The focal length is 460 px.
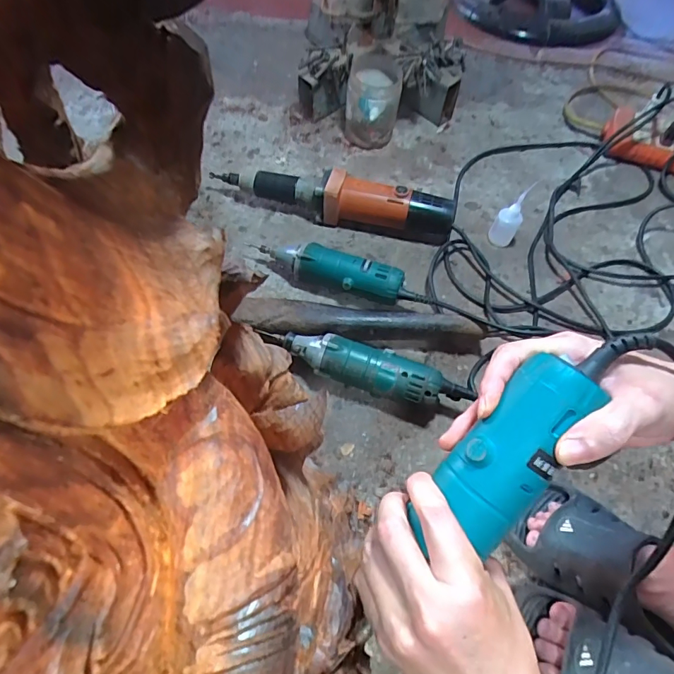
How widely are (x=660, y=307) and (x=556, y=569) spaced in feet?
1.411

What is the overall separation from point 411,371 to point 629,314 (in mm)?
366

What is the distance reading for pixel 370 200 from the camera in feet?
2.268

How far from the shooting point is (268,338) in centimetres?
57.9

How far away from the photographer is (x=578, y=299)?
2.205 ft

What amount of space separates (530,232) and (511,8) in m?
0.845

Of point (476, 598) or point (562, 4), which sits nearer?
point (476, 598)

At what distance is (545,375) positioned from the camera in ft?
0.814

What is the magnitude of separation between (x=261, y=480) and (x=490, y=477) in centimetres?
18.6

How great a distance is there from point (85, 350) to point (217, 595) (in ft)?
0.180

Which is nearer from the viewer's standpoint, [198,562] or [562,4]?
[198,562]

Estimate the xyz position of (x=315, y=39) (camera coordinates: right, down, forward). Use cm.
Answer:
(-4.5, -61.9, 94.7)

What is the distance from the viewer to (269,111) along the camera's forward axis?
35.92 inches

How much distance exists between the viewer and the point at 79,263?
0.076m

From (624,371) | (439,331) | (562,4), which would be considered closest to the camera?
(624,371)

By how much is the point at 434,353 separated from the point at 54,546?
22.29 inches

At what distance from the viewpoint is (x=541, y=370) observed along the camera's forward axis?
0.252 meters

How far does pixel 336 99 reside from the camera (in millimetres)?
898

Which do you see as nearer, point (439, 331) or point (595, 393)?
point (595, 393)

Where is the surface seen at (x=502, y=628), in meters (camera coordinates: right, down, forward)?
(0.087, 0.153, 0.239)

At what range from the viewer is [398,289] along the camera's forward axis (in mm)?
620

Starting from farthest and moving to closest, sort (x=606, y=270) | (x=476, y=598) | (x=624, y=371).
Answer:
(x=606, y=270)
(x=624, y=371)
(x=476, y=598)

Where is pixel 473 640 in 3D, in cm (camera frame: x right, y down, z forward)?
(6.9, 15.3, 23.0)
